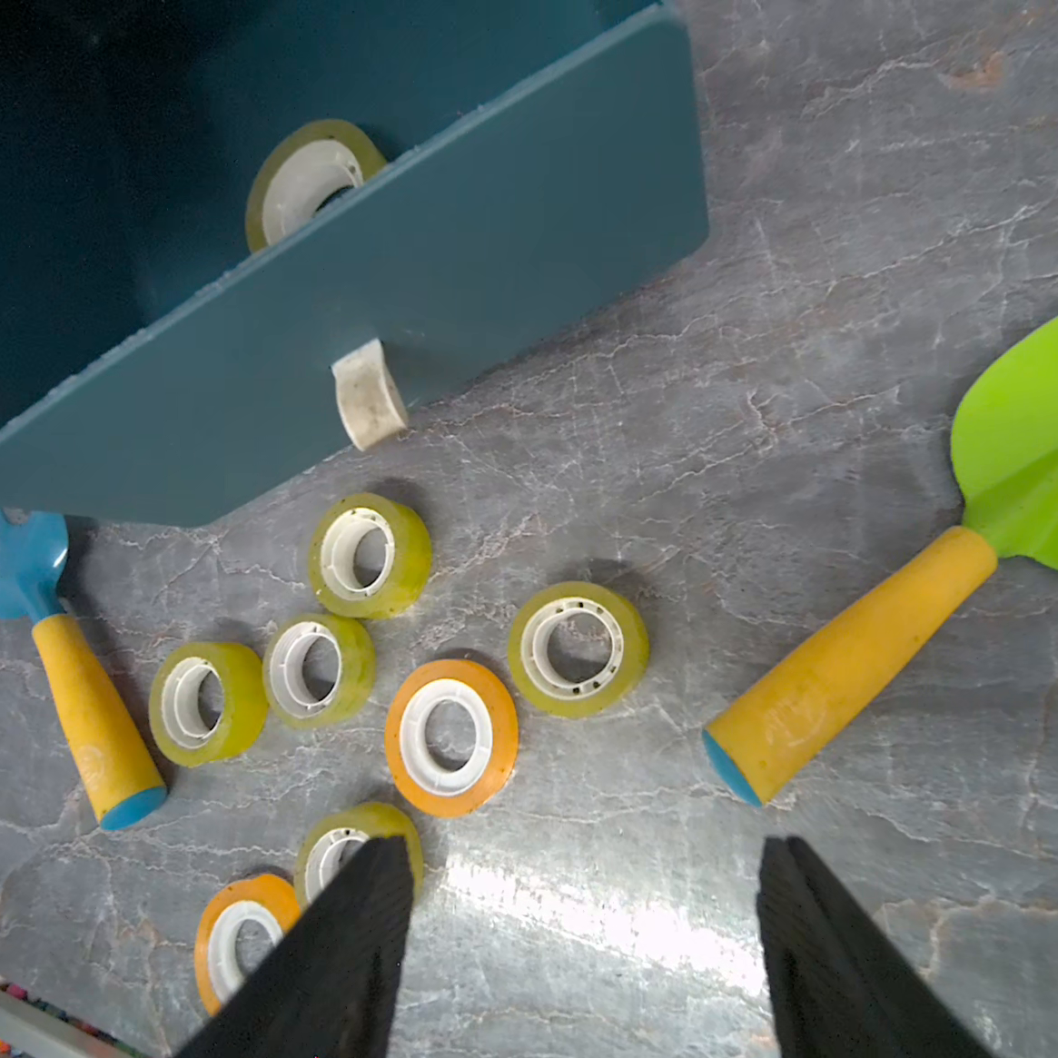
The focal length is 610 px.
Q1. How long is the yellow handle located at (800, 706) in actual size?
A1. around 10.4 cm

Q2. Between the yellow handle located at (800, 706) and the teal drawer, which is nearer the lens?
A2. The teal drawer is closer.

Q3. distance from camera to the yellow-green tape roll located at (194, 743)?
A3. Its depth is about 26.0 cm.

